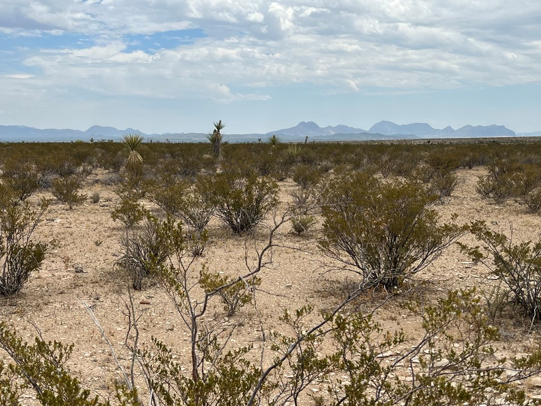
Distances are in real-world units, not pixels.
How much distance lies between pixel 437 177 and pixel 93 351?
16.5 m

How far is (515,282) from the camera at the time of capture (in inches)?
248

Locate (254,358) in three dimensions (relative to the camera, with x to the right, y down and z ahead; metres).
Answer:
(-0.19, 1.83, 5.41)

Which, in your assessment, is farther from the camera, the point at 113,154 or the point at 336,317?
the point at 113,154

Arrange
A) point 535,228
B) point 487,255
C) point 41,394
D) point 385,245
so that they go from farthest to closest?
point 535,228 → point 487,255 → point 385,245 → point 41,394

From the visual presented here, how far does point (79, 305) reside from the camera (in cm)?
701

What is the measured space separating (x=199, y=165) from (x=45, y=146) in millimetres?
14221

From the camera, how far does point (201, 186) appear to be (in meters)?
12.5

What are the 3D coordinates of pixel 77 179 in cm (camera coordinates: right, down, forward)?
(-750, -92, 1780)

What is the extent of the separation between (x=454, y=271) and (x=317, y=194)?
7.50m

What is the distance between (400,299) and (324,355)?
2407 mm

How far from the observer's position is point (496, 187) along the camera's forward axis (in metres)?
16.0

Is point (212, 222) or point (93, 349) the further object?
point (212, 222)

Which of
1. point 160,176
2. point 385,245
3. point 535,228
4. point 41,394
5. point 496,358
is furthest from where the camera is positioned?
point 160,176

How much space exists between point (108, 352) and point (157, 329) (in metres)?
0.77

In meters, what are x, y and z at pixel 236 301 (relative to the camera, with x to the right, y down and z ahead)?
(-0.50, 1.43, 6.69)

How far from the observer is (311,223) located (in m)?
12.2

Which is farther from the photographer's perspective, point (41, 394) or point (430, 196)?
point (430, 196)

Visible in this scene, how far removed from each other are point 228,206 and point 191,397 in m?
9.37

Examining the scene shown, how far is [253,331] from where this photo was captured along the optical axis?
20.4 ft

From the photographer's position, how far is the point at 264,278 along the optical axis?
841 cm

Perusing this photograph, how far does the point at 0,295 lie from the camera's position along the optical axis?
7340mm

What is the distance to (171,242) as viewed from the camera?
304cm
